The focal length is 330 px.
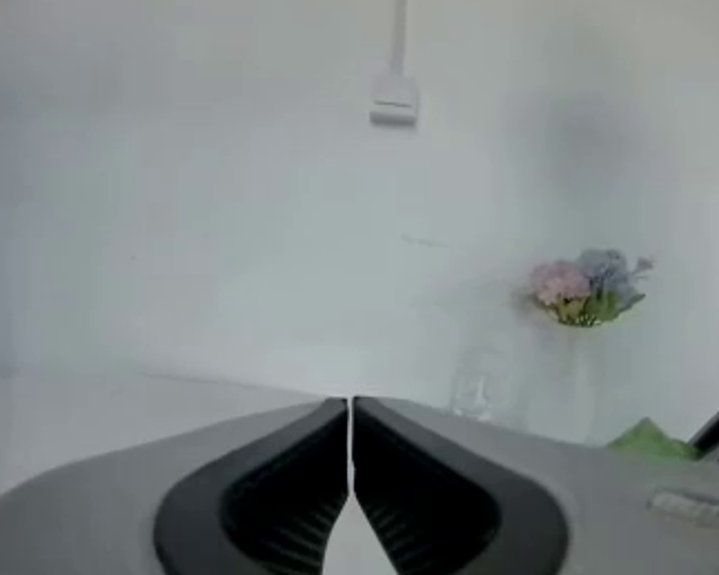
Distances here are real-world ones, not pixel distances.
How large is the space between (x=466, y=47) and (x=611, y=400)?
789 mm

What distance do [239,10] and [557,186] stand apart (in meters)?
0.800

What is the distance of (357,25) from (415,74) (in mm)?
172

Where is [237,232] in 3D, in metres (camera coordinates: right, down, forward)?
(-0.240, -0.103, 0.631)

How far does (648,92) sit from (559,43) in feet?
0.813

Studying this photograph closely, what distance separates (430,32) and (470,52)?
9.5 centimetres

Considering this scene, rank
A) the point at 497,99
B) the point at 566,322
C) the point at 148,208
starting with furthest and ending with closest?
the point at 148,208 > the point at 497,99 > the point at 566,322

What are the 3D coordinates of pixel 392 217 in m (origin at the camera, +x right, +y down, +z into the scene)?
(0.062, -0.130, 0.614)

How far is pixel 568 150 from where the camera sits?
582mm

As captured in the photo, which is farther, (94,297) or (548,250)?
(94,297)

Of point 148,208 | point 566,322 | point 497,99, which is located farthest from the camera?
point 148,208

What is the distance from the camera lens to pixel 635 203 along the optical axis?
583 millimetres

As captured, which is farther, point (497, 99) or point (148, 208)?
point (148, 208)

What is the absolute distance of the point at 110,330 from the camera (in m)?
0.665

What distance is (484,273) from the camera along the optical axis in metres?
0.614

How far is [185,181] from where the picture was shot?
627mm

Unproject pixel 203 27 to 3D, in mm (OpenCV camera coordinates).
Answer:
(-364, -588, 594)

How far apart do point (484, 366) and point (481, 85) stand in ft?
1.743

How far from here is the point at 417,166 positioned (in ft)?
1.978

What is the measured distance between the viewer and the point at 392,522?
9.1cm

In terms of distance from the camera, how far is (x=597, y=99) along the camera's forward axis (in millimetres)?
565

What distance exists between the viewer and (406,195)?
0.609 m

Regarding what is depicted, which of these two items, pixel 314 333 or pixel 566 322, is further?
pixel 314 333
